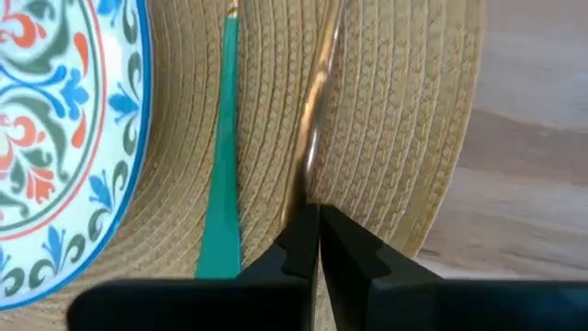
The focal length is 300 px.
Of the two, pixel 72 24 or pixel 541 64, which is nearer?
pixel 541 64

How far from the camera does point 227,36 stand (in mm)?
101

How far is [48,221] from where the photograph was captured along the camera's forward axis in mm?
121

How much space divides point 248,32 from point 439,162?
7.6 centimetres

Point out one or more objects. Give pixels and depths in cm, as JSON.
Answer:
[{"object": "green-handled utensil", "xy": [223, 175], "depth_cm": 10.6}, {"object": "gold spoon", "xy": [315, 109], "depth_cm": 9.9}]

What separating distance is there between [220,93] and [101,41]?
4.8 cm

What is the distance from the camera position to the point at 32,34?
114 millimetres

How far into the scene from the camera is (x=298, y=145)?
0.103 metres

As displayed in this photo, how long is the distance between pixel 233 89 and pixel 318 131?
0.032m

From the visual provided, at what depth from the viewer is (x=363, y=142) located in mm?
99

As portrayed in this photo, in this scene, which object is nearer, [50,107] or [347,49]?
[347,49]

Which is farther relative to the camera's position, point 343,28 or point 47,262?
point 47,262

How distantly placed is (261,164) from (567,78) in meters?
0.097

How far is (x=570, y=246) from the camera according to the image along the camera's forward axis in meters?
0.092

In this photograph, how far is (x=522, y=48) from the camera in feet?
0.289

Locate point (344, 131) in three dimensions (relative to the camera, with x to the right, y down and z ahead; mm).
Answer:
(17, -11, 99)

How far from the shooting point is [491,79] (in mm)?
90

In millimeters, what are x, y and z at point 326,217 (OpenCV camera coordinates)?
(9, 16, 89)
